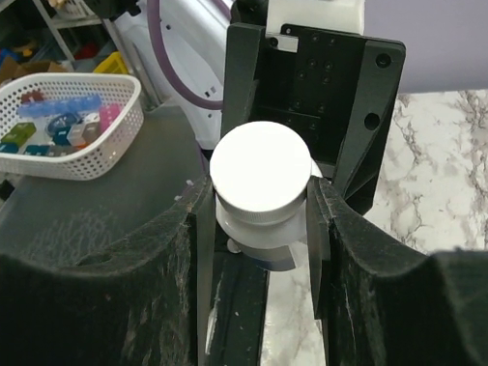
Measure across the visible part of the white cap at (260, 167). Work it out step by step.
Actual span ≈ 4.0 cm
Opposite edges: (245, 221), (273, 122)
Span in the image = √((273 - 245)² + (221 - 122)²) = 103 px
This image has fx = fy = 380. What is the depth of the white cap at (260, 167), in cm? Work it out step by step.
Depth = focal length × actual span / span in the image = 380 × 4.0 / 103 = 14.8 cm
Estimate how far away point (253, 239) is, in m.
0.154
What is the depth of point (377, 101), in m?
0.200
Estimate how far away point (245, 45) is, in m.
0.215
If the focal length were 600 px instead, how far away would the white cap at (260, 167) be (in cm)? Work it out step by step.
Depth = focal length × actual span / span in the image = 600 × 4.0 / 103 = 23.3 cm
